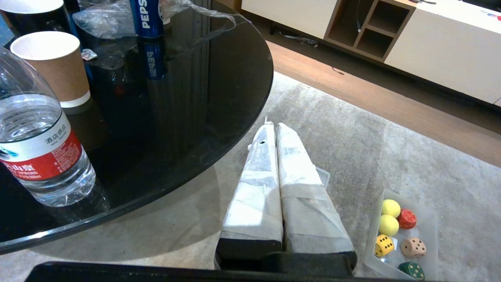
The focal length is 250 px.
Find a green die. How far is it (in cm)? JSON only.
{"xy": [411, 268], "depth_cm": 71.7}
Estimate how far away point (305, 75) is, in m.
1.451
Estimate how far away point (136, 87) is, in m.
0.477
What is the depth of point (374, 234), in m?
0.783
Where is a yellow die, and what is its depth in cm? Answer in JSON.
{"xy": [385, 247], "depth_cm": 75.2}
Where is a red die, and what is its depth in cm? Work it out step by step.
Pixel: (408, 220)
Opposite edges: (399, 215), (415, 224)
Size in pixels = sqrt((415 - 399)^2 + (224 - 215)^2) = 18 px
Real size: about 5.7 cm
Depth = focal length * real size / size in pixels = 250 * 5.7 / 18 = 79.2 cm
